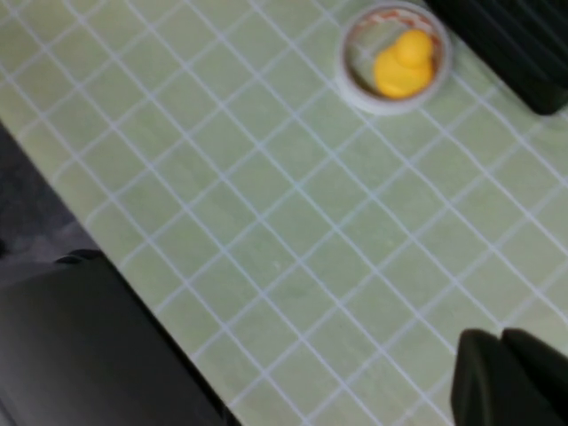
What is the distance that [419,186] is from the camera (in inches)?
17.23

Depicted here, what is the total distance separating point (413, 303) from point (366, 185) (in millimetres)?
101

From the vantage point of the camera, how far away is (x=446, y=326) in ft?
1.381

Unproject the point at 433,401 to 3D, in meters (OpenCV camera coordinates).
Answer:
(0.115, 0.135, 0.413)

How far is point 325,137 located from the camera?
446mm

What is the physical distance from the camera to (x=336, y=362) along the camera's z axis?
41.8 cm

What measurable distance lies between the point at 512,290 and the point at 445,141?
0.130 meters

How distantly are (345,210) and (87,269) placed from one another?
383 millimetres

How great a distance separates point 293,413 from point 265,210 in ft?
0.522

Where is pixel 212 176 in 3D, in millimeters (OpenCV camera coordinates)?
(-58, -40, 444)

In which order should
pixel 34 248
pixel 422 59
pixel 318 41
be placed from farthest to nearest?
pixel 34 248, pixel 318 41, pixel 422 59

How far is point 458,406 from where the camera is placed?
4.57 inches

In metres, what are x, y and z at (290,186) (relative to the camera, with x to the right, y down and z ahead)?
(0.007, -0.031, 0.441)

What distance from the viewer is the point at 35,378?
496 mm

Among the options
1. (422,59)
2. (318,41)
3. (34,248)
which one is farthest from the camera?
(34,248)

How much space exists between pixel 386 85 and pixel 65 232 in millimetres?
970

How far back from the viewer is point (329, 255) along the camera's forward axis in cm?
43.1

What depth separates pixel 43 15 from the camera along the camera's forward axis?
0.470 metres

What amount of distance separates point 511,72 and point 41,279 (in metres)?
0.507

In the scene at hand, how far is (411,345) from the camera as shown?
16.51 inches

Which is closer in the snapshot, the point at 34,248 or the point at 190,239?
the point at 190,239

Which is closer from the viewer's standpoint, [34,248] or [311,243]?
[311,243]
